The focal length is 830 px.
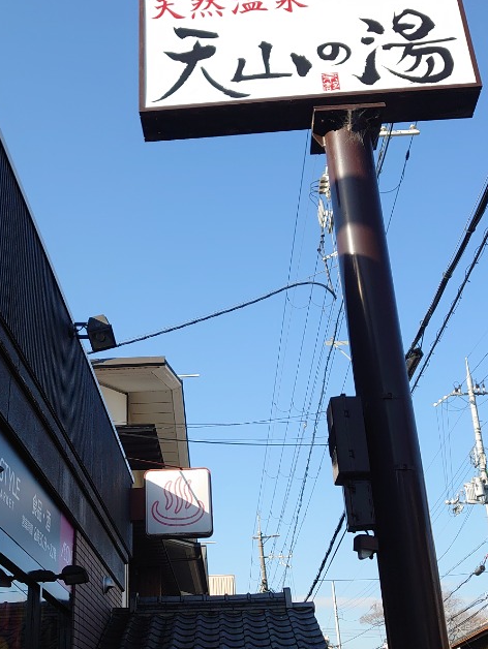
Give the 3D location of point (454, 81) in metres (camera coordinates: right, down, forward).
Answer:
(2.00, -2.33, 8.08)

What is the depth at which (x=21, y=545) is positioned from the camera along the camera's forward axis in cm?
712

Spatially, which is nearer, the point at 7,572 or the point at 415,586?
the point at 415,586

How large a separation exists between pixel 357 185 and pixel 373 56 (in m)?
2.13

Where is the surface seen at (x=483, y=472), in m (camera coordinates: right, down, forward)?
(11.20, 6.97, 39.79)

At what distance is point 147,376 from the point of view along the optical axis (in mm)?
20560

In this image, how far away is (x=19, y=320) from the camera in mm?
7302

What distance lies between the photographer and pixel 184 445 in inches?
911

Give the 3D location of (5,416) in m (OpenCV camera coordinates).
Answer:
(-1.95, 0.76, 6.68)

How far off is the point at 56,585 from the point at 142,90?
16.8 ft

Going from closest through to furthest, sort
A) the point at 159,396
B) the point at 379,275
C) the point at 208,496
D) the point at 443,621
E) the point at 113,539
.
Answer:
the point at 443,621
the point at 379,275
the point at 113,539
the point at 208,496
the point at 159,396

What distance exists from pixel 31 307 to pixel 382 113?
3.78m

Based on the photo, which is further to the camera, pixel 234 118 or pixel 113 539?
pixel 113 539

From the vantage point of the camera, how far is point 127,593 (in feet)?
47.5

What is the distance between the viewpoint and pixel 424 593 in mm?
5195

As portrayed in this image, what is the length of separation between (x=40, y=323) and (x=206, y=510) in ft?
23.9

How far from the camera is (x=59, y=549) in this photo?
8.58 m

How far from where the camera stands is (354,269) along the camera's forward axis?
249 inches

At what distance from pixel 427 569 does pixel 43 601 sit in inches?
172

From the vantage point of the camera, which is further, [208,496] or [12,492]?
[208,496]

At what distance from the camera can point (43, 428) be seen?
8.11 meters

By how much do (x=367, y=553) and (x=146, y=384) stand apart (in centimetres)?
1570

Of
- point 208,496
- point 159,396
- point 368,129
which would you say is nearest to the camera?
point 368,129
